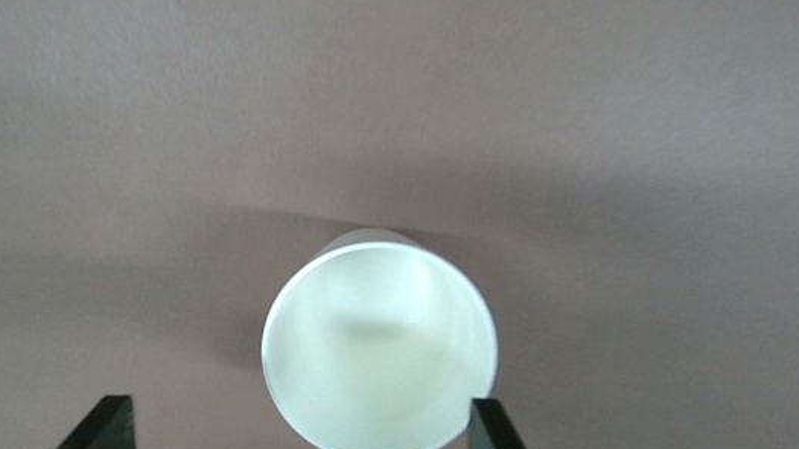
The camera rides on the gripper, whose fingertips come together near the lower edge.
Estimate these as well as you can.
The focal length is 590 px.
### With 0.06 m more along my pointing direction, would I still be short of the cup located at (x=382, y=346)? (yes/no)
yes

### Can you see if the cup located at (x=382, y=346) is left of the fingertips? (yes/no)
no

